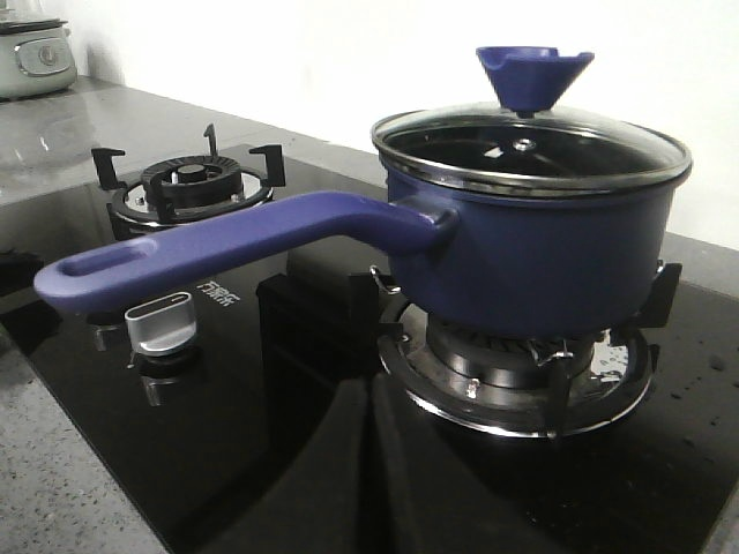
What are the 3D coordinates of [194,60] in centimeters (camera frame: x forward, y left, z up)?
(106.9, 33.7, 38.4)

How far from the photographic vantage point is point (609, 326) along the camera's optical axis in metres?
0.295

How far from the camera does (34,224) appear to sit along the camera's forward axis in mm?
615

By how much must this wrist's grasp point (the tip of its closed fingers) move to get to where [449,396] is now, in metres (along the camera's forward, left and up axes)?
(0.227, -0.045, -0.048)

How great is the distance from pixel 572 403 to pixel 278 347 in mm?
198

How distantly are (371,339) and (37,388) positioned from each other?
222mm

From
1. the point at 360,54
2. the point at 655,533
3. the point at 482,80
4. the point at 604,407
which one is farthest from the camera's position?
the point at 360,54

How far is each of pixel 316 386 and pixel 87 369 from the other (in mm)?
160

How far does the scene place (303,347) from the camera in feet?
1.320

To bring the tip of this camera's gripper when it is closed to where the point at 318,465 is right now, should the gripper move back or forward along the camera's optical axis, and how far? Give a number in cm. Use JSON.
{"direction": "back", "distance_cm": 3.7}

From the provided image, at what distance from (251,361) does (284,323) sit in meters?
0.050

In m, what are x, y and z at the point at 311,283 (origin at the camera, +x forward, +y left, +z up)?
(0.485, 0.054, -0.016)

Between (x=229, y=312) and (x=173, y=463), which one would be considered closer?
(x=173, y=463)

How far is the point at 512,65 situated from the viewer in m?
0.287

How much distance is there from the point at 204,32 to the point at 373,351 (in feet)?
2.734

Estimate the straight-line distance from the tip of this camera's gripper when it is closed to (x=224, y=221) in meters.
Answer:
0.120

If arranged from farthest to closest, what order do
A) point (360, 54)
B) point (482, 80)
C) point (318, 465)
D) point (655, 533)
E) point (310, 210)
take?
point (360, 54) → point (482, 80) → point (655, 533) → point (310, 210) → point (318, 465)

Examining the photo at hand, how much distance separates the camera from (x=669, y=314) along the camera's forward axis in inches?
16.80

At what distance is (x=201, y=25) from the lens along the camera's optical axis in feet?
3.318

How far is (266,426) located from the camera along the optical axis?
334 millimetres

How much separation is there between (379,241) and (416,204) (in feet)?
0.127

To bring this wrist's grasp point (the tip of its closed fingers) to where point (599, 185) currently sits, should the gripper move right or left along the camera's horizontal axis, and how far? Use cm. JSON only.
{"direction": "right", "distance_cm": 9.9}

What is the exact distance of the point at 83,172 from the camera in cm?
77.3

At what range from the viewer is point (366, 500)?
9.5cm

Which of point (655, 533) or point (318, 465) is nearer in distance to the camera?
point (318, 465)

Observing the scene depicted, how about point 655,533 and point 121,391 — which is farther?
point 121,391

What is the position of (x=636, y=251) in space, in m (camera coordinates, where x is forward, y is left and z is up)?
(0.281, -0.130, 0.007)
